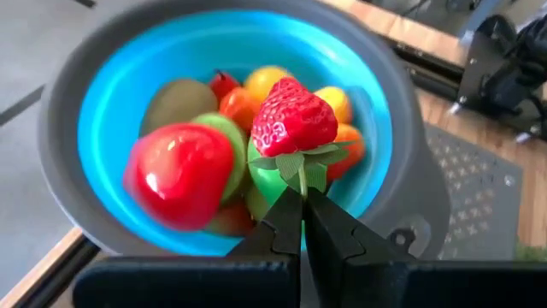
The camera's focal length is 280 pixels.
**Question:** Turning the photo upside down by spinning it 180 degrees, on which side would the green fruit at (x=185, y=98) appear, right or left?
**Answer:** right

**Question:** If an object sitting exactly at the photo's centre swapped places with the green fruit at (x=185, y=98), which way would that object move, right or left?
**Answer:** left

